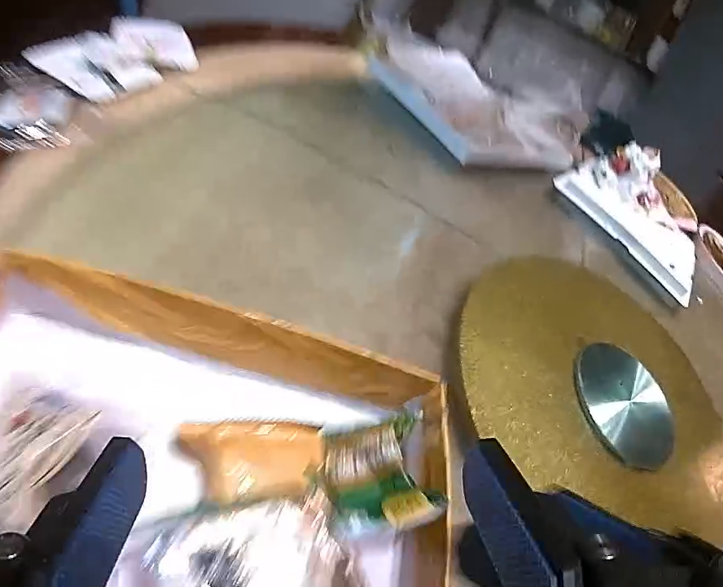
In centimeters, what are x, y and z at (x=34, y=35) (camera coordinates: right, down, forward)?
(-89.8, -75.1, 106.2)

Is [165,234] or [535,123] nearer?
[165,234]

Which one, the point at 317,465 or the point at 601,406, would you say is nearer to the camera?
the point at 317,465

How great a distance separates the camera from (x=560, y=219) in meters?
0.57

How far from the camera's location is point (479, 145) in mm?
539

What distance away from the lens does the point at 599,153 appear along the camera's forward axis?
2.587 feet

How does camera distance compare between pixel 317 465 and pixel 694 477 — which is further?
pixel 694 477

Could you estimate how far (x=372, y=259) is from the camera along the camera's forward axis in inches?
15.75

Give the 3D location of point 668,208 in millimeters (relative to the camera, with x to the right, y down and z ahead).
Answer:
(517, -143, 722)

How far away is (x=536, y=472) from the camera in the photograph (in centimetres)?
29.2

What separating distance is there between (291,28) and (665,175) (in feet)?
4.73

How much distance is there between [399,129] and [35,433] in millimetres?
516

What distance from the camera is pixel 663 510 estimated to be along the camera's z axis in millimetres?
311

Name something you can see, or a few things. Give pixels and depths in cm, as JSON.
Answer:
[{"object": "table", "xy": [295, 167], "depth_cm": 44.8}]

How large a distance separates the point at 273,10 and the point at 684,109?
4.720ft

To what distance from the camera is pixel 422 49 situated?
593mm

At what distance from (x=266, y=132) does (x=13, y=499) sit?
0.41m

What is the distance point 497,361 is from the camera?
0.34m
